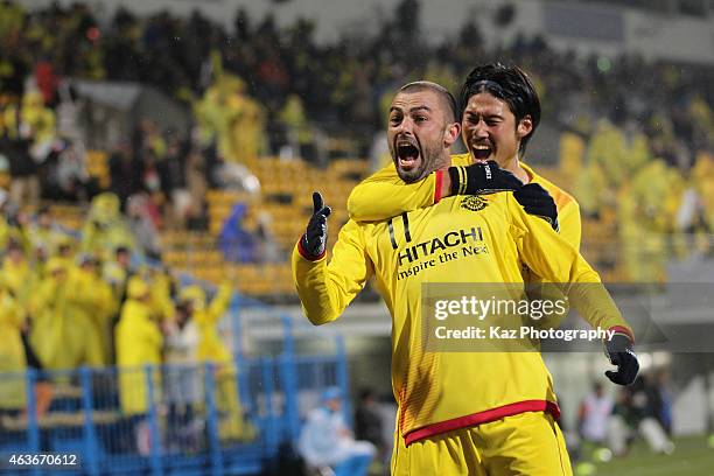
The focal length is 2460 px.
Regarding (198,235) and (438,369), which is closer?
(438,369)

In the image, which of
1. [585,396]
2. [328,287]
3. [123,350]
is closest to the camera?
[328,287]

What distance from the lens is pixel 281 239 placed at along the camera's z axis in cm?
1499

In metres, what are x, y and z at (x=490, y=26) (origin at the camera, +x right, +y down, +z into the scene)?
(0.54, -0.86, 9.98)

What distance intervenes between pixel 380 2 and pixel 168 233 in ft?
16.8

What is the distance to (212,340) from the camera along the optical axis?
16.1 meters

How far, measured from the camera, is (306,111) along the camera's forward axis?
13430mm

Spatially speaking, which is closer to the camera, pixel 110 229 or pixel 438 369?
pixel 438 369

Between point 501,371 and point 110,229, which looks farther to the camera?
point 110,229

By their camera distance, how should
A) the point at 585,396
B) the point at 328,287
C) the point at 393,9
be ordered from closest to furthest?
the point at 328,287 < the point at 393,9 < the point at 585,396

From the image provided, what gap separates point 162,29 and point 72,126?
310 cm

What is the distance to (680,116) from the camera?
11961 mm

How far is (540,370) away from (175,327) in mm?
10071

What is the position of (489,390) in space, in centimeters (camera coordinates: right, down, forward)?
(30, 35, 566)

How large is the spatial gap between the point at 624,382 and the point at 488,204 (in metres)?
0.60

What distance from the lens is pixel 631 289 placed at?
9.16 metres

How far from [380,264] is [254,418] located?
10.2 m

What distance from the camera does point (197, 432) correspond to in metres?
15.5

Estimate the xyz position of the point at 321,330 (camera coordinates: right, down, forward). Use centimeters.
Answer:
(-25, 66, 1741)

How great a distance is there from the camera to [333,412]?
16.1 metres

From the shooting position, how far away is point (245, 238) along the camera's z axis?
15.9 m

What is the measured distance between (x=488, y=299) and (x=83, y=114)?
10772 millimetres

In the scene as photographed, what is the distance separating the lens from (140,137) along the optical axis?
49.3ft
